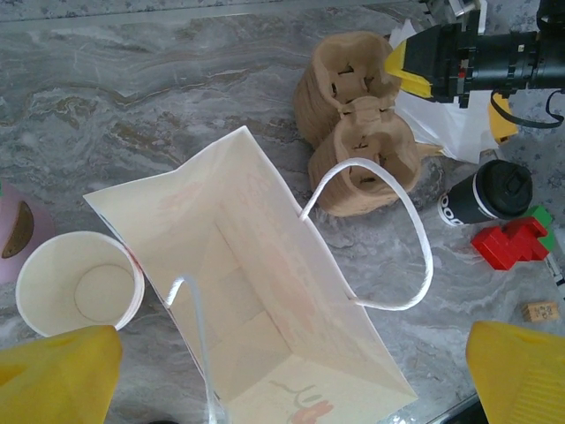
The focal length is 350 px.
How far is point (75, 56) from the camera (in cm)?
49.2
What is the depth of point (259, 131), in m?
0.538
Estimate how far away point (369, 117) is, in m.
0.429
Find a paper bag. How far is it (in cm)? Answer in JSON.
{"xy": [298, 355], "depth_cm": 44.2}
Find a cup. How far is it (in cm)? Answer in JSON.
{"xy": [497, 192], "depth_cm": 47.7}
